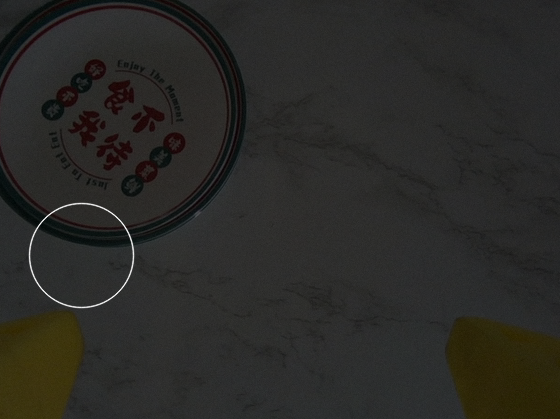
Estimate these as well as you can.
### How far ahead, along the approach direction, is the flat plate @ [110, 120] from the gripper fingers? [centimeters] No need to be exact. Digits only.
20

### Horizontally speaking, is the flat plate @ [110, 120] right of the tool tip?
no

